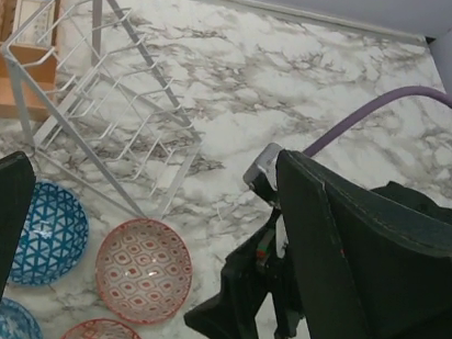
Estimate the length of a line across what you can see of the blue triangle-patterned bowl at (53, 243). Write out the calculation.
Real size ~ 10.6 cm
Edges: (40, 284), (68, 191)
Apparent size = sqrt((68 - 40)**2 + (284 - 191)**2) = 97 px
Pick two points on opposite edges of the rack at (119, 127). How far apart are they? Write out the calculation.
Real size ~ 35.1 cm
Edges: (39, 9), (162, 217)
Apparent size = sqrt((162 - 39)**2 + (217 - 9)**2) = 242 px
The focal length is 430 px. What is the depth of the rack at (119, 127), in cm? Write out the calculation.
Distance = focal length * real size / apparent size = 430 * 35.1 / 242 = 62.4 cm
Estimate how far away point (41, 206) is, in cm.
53.1
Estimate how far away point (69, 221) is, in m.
0.529
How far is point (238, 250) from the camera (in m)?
0.337
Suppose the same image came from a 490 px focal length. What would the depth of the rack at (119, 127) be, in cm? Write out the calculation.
Distance = focal length * real size / apparent size = 490 * 35.1 / 242 = 71.1 cm
